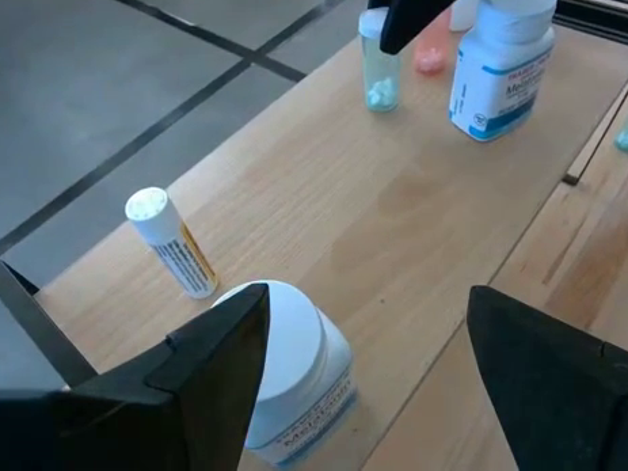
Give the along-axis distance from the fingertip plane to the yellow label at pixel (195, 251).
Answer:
roughly 9.8 cm
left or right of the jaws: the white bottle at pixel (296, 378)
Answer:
left
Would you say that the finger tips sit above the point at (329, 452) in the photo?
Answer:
yes
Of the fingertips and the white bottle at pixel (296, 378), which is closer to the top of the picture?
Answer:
the fingertips
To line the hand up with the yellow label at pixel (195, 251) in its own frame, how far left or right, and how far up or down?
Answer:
7.9 cm to the left, 2.6 cm down
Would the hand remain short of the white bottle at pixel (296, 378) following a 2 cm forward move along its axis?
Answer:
no
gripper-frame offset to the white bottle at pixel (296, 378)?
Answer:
2.2 cm to the left, 2.6 cm down, 0.6 cm forward
